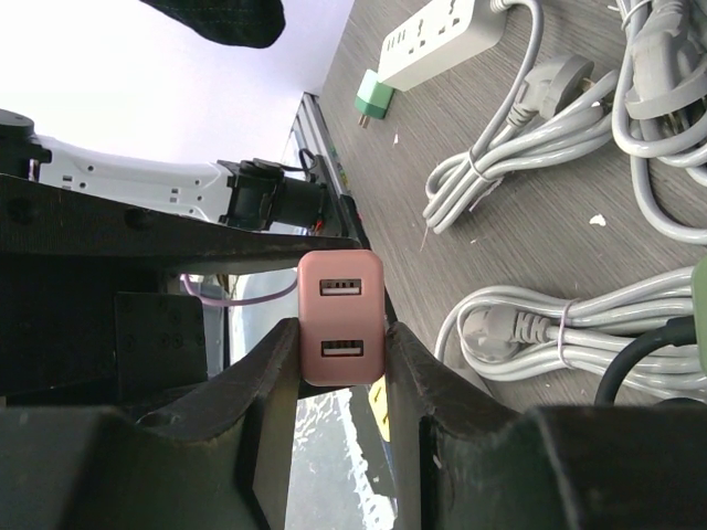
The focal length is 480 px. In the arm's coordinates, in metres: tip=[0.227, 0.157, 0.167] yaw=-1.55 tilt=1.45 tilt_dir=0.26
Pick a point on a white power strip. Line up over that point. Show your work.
White power strip: at (455, 28)
Where the gripper would land: (632, 372)
Error right in the picture ≈ -0.061 m
Error up in the picture ≈ 0.278 m
Picture right, in the arm's axes = (cos(yaw), sin(yaw)) = (cos(-1.55), sin(-1.55)) = (0.021, -1.000)
Picture up, in the arm's axes = (-sin(yaw), cos(yaw)) = (1.000, 0.021)
Move = error right × picture right + error up × picture up = -0.061 × (0.021, -1.000) + 0.278 × (1.000, 0.021) = (0.277, 0.067) m
New position = tip + move = (0.227, 0.157) + (0.277, 0.067) = (0.504, 0.224) m
Distance to move = √(0.277² + 0.067²) = 0.285 m
Lined up already (within 0.02 m)? 0.285 ≥ 0.02, so no
